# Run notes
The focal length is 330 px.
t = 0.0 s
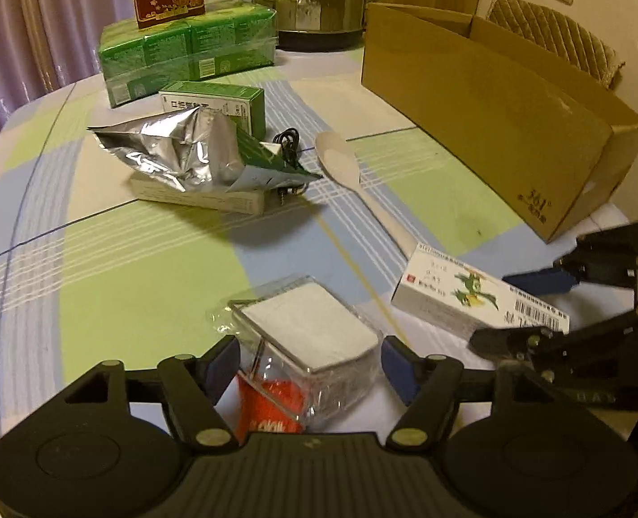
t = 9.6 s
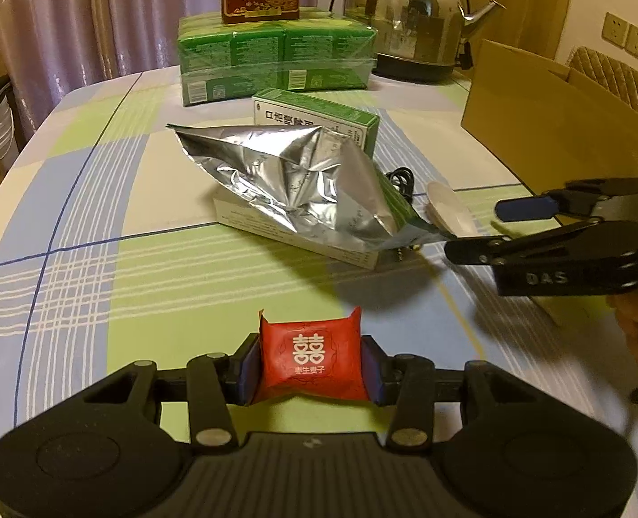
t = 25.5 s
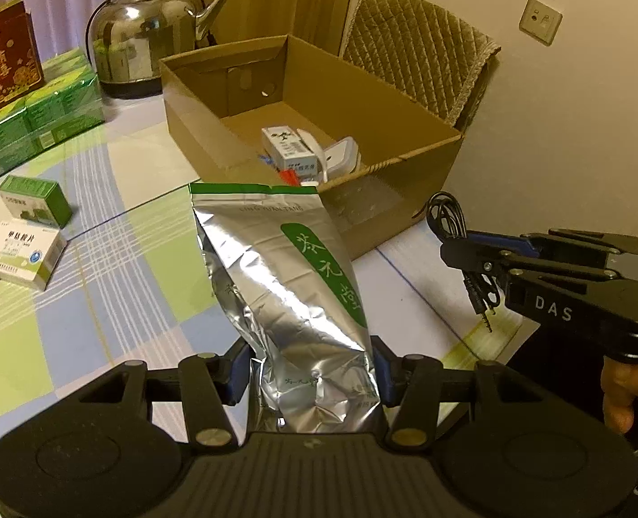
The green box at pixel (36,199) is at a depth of 281 mm.
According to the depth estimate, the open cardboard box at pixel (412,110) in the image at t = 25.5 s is 343 mm from the camera.
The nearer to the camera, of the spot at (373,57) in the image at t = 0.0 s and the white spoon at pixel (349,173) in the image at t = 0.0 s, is the white spoon at pixel (349,173) in the image at t = 0.0 s.
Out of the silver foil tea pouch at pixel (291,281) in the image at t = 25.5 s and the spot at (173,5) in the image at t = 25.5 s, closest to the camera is the silver foil tea pouch at pixel (291,281) in the image at t = 25.5 s.
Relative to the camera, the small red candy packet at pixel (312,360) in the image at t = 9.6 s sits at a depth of 139 mm.
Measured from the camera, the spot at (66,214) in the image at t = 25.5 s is 323 mm away.
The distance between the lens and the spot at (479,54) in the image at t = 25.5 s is 563 mm.
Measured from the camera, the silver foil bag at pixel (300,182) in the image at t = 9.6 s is 188 mm away.
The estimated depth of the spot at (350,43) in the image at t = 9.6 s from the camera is 375 mm.
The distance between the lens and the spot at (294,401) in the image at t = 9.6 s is 159 mm.
